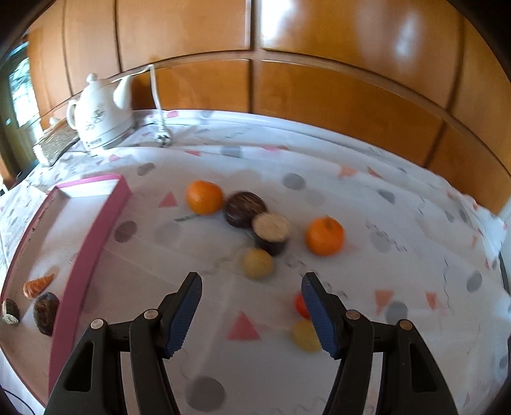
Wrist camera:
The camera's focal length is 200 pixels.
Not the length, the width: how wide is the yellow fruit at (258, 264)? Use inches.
1.1 in

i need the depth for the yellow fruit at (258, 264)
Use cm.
16.2 cm

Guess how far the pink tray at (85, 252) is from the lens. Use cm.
14.2 cm

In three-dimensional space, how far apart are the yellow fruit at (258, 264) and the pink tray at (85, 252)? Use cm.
17.2 cm

